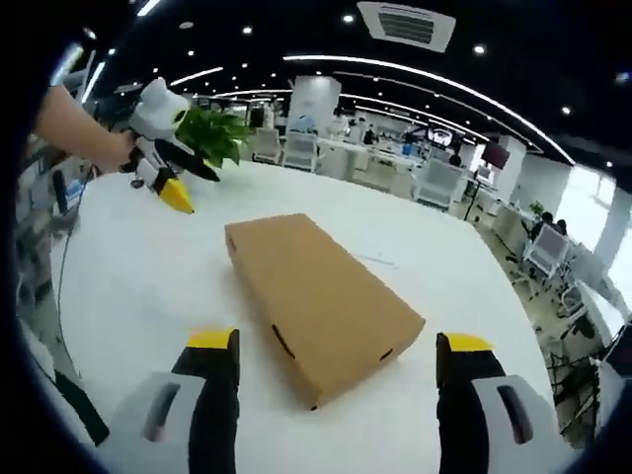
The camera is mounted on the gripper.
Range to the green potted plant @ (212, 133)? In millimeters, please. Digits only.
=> 525
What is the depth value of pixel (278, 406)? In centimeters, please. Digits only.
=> 17.9
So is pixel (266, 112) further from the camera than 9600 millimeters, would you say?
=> Nope.
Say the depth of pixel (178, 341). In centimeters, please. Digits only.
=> 20.6
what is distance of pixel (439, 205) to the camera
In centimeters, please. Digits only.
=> 221.3
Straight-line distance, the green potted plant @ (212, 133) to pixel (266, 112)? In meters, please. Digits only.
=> 5.770
